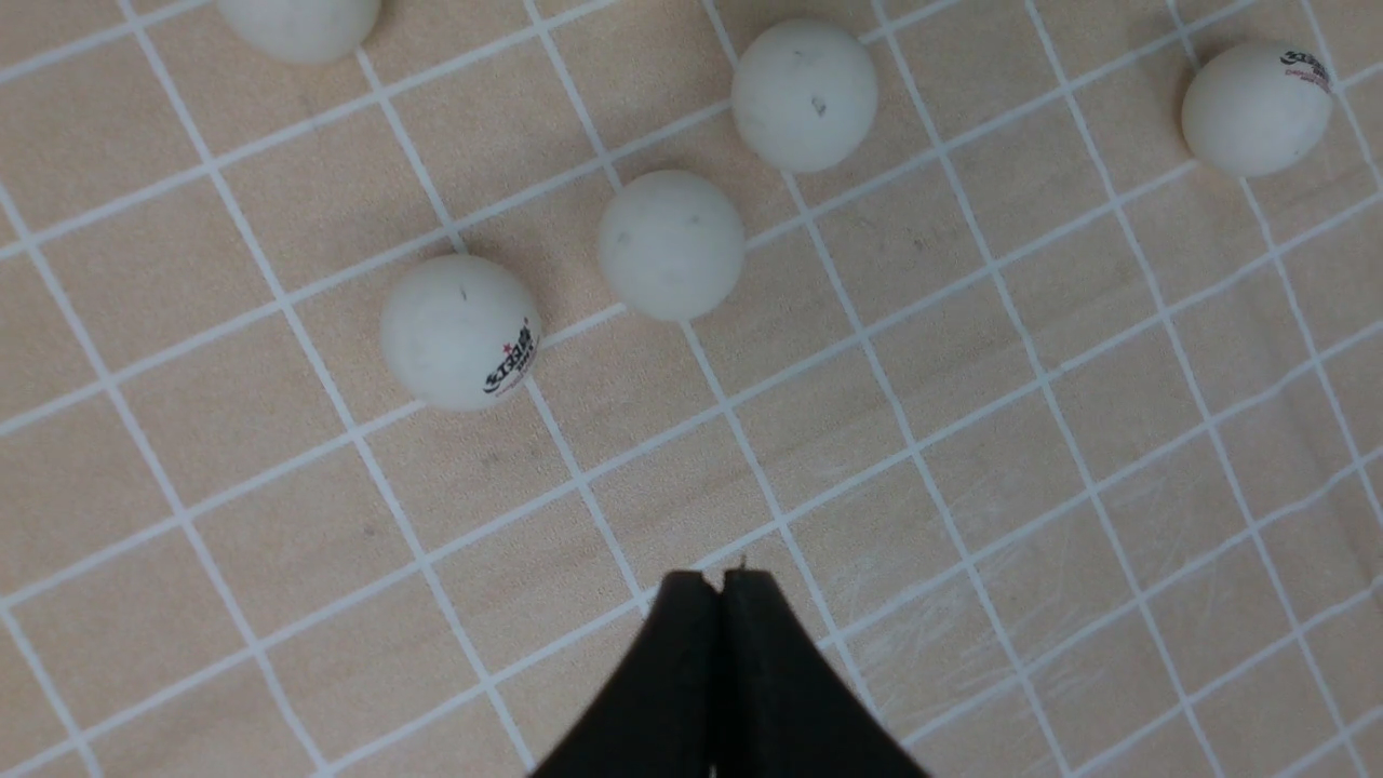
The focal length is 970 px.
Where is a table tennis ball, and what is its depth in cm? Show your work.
Location: (1256, 109)
Edge pixels: (1257, 42), (1257, 175)
Size in the image = 175 − 42 = 133 px
Physical size ≈ 3.8 cm
Distance = focal length × physical size ÷ size in the image = 970 × 3.8 ÷ 133 = 27.7 cm
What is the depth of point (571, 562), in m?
0.278
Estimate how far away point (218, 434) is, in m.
0.258
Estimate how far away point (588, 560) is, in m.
0.279
